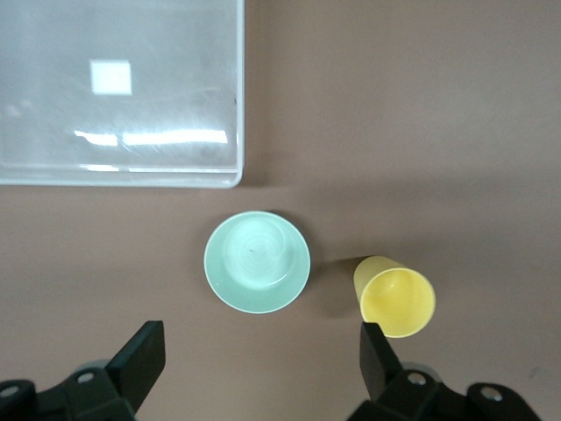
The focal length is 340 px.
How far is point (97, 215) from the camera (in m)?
0.416
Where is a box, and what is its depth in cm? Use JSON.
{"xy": [194, 53], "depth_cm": 38.8}
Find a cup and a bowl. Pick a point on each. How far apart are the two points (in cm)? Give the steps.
Cup: at (396, 298), depth ≈ 41.2 cm
Bowl: at (257, 261), depth ≈ 42.6 cm
Offset in the image plane ≈ 17.6 cm
Depth offset = 42.6 - 41.2 = 1.4 cm
Total distance = √(offset in the image plane² + depth offset²) = √(17.6² + 1.4²) = 17.7 cm
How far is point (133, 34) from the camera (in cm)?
38.5
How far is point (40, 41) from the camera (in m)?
0.386
